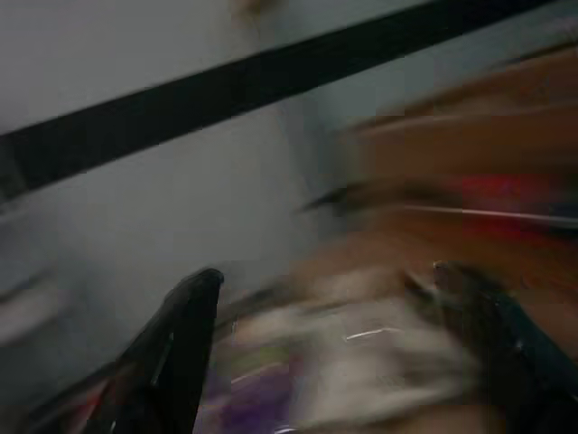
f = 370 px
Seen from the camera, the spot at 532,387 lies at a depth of 6.6 cm.
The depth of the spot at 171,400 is 6.9 cm.
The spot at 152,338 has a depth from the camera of 7.1 cm.
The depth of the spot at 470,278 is 9.0 cm.
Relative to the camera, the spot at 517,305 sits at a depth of 7.9 cm.
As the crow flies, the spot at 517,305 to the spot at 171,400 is 7.4 cm.
